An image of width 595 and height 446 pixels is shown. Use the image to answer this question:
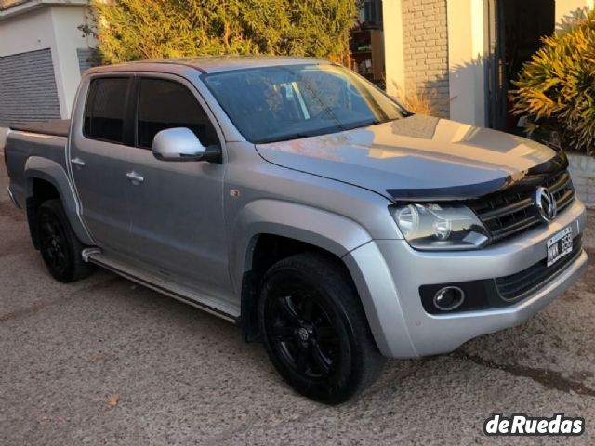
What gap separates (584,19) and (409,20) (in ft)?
8.60

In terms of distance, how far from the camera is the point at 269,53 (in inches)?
364

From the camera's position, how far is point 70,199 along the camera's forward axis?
17.5ft

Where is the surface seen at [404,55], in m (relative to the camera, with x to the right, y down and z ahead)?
(1.57, -2.46, 9.45)

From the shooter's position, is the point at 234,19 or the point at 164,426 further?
the point at 234,19

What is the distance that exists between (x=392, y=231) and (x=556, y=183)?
1207 mm

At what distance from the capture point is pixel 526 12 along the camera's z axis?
10.2 meters

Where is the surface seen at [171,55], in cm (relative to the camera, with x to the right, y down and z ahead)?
(-181, -241, 929)

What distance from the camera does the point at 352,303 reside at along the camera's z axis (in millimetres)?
3160

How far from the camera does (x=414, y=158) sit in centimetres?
332

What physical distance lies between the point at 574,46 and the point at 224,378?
5.04m

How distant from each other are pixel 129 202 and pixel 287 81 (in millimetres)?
1402

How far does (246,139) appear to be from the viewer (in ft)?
12.3

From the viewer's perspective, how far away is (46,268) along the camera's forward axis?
617cm

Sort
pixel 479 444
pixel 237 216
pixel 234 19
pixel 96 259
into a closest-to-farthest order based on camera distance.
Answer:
pixel 479 444 < pixel 237 216 < pixel 96 259 < pixel 234 19

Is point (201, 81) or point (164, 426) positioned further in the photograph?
point (201, 81)

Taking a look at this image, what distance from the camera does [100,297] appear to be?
17.8 feet

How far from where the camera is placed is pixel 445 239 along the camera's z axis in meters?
2.98

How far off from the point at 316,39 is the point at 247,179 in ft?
20.5

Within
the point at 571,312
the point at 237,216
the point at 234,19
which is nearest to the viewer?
the point at 237,216

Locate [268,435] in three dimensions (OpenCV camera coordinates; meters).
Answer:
(-0.15, 1.07, 3.25)

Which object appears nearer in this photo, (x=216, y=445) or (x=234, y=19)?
(x=216, y=445)

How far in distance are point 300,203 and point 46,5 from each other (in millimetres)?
12621
